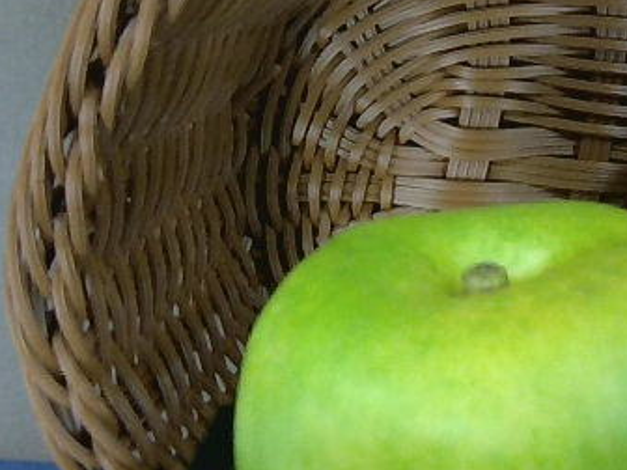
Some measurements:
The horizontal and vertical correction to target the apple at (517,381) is 0.0 centimetres to the right and 2.5 centimetres up.
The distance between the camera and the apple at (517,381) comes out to 12.1 centimetres.
